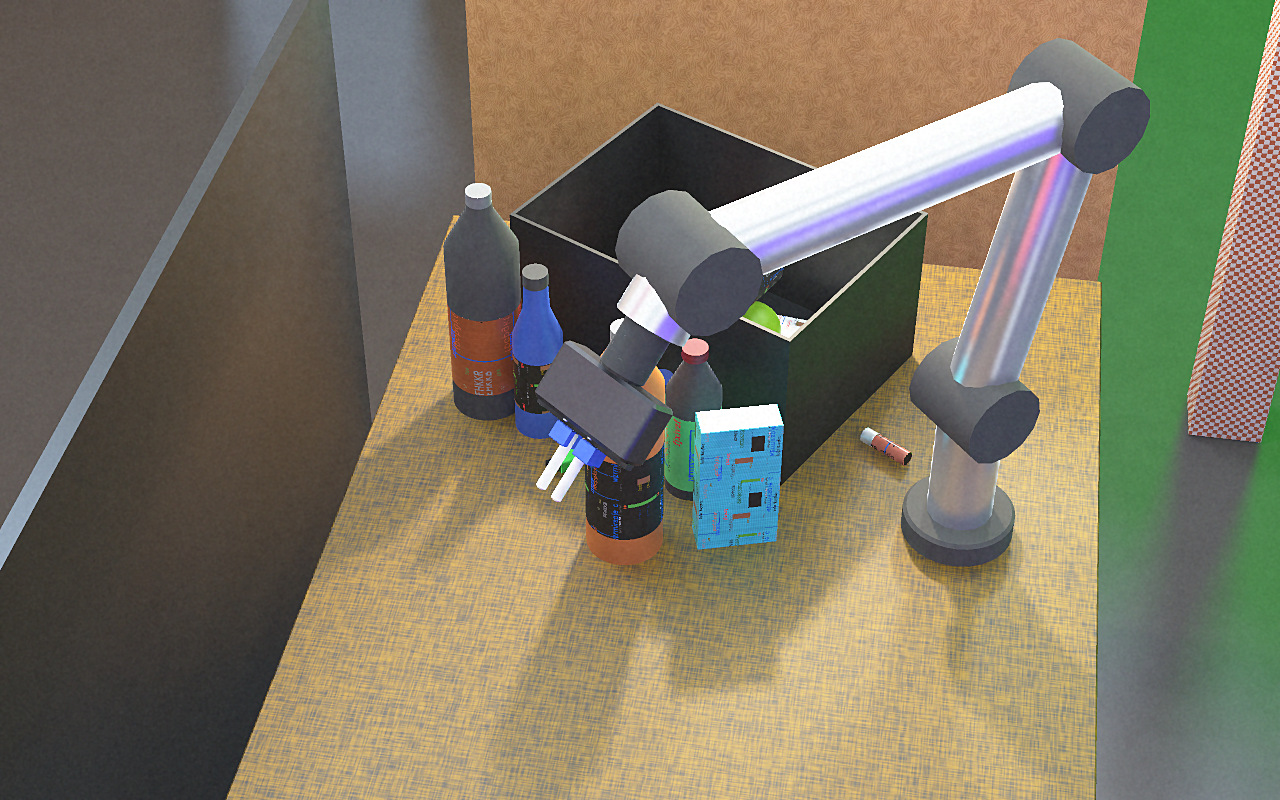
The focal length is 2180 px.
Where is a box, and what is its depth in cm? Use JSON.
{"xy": [737, 476], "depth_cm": 242.2}
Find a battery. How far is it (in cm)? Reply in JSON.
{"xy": [886, 446], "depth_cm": 259.9}
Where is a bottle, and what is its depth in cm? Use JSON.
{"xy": [534, 352], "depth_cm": 254.2}
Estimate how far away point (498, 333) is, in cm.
257.0
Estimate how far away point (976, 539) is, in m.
2.454
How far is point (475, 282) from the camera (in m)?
2.516
